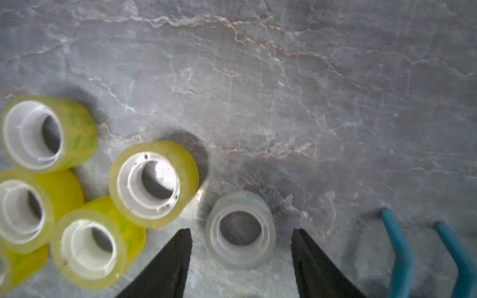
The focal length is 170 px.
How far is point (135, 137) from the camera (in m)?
0.106
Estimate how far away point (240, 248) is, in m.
0.108
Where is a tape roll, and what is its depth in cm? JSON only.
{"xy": [68, 152], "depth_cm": 9.6}
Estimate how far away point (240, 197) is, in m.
0.101
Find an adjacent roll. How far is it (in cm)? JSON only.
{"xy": [92, 261], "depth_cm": 10.5}
